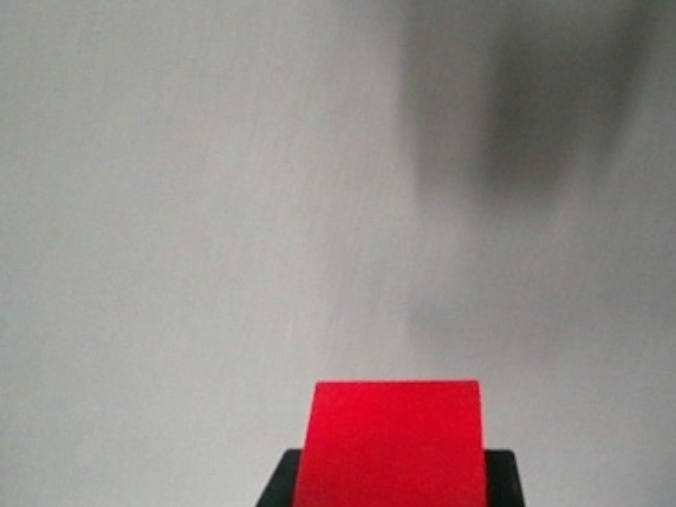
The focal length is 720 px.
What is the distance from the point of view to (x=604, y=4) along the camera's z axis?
0.502 ft

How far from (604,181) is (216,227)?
10.8 cm

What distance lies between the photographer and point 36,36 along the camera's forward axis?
0.592 ft

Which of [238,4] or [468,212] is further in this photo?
[468,212]

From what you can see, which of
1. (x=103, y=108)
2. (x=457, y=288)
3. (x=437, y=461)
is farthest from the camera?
(x=457, y=288)

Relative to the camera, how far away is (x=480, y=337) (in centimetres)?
22.4

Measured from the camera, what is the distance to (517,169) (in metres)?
0.183

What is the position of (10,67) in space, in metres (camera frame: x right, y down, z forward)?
(-0.080, -0.046, 0.187)

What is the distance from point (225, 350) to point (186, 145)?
0.077 metres

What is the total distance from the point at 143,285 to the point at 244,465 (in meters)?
0.094

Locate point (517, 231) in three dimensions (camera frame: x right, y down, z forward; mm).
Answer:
(50, -6, 195)

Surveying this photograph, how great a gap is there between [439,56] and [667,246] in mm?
84

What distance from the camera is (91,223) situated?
0.216 m

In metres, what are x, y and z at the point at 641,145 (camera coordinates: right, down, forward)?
(0.076, -0.027, 0.173)

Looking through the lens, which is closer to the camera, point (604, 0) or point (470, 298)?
point (604, 0)

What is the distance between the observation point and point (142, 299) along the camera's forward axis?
0.767 ft

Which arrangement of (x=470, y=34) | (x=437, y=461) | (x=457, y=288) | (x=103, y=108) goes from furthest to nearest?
(x=457, y=288), (x=103, y=108), (x=470, y=34), (x=437, y=461)

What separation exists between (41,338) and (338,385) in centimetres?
14.1

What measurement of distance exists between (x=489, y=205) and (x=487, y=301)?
3.6cm

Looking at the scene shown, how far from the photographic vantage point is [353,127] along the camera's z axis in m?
0.183

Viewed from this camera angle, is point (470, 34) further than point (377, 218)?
No

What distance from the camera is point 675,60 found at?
0.158 metres

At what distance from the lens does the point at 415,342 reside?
22.9cm
